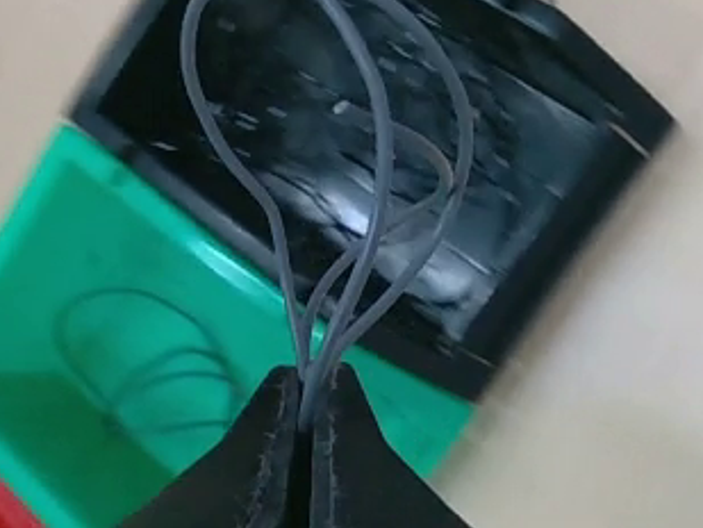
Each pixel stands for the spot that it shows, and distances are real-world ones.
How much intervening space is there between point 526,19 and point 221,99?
15.4cm

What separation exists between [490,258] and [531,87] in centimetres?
6.7

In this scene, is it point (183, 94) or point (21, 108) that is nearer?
point (183, 94)

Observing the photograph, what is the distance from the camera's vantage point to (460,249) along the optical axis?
350 millimetres

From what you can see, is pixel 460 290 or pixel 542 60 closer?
pixel 542 60

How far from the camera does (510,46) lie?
31.6 cm

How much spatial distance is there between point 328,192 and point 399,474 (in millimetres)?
281

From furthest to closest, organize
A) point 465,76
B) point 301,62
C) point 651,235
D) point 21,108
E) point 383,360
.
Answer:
point 21,108
point 301,62
point 465,76
point 651,235
point 383,360

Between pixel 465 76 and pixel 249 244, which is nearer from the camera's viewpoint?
pixel 249 244

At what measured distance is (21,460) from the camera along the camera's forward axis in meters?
0.33

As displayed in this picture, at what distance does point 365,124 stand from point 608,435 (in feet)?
0.51

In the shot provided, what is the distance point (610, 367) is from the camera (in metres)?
0.33

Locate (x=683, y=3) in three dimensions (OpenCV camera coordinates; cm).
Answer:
(12.3, -9.7, 33.3)

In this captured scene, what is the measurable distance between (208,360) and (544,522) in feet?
0.50

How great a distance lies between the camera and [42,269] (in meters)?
0.36

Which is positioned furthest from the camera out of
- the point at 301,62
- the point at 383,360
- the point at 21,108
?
the point at 21,108

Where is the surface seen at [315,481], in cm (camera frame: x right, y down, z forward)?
(-0.4, 2.3, 9.4)

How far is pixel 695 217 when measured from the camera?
324 mm

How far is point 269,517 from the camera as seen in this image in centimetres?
8.3

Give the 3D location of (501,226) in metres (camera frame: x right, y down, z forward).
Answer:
(0.057, -0.014, 0.345)

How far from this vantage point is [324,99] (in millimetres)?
377

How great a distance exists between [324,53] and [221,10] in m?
0.05

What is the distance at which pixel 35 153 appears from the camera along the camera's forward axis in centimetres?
43.4
